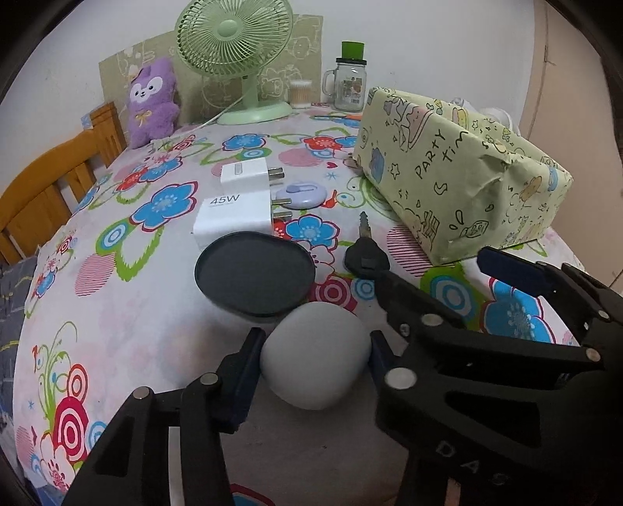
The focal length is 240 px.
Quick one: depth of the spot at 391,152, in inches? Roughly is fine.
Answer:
About 7 inches
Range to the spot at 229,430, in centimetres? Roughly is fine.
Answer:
About 6 centimetres
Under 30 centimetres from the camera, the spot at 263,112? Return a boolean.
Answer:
False
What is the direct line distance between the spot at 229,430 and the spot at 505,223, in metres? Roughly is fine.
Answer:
About 0.20 metres
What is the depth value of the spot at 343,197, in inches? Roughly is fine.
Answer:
About 9 inches
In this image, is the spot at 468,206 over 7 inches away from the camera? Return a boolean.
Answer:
False
